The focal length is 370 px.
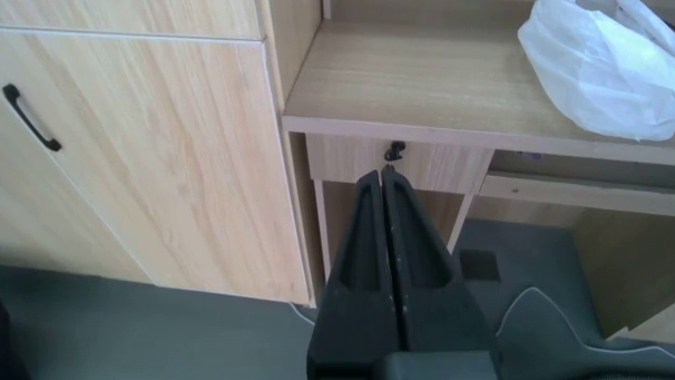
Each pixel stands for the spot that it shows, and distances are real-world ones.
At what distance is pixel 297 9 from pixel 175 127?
246mm

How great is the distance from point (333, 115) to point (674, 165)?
1.570ft

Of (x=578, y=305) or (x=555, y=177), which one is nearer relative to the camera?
(x=555, y=177)

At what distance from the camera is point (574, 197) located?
0.566 meters

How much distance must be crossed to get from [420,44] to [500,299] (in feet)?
2.359

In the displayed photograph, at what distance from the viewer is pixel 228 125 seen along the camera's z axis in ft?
1.775

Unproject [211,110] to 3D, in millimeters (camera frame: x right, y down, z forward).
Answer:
(-173, -107, 527)

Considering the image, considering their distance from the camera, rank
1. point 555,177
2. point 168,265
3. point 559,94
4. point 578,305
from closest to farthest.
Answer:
point 559,94 → point 555,177 → point 168,265 → point 578,305

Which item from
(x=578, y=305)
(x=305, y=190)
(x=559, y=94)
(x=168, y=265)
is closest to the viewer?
(x=559, y=94)

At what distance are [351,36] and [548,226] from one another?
0.878 meters

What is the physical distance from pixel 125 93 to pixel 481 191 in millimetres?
538

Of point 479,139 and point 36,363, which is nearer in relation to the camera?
point 479,139

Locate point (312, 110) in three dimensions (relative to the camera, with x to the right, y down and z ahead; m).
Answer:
(-0.033, -0.107, 0.523)

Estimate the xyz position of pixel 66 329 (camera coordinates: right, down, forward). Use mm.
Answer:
(-680, 350, 953)

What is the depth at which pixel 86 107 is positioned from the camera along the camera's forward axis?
21.93 inches

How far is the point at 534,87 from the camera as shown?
0.554m

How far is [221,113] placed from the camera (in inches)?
20.79

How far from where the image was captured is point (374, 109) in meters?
0.523

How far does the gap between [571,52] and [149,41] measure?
50.7 centimetres

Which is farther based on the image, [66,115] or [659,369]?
[659,369]

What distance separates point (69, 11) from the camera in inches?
17.90

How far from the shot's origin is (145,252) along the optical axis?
33.10 inches

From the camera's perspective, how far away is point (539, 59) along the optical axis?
1.671ft
